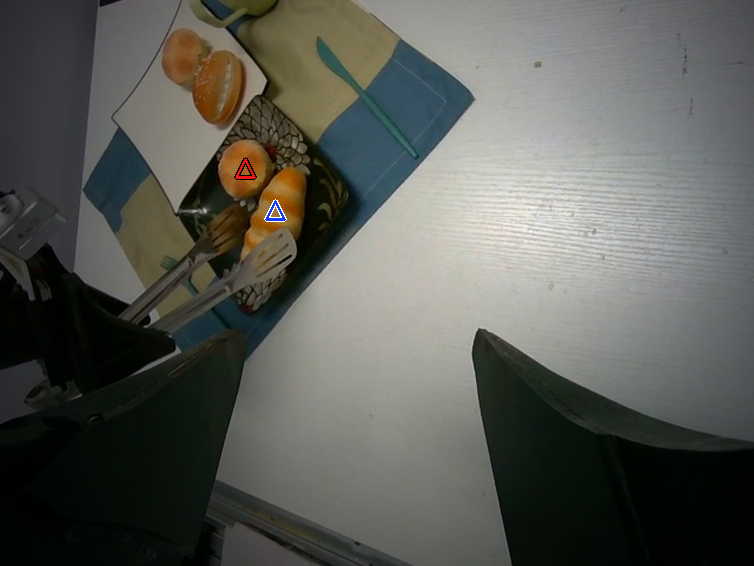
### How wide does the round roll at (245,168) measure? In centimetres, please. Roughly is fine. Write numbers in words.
six centimetres

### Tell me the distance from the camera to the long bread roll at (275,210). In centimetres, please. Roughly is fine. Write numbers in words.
forty-nine centimetres

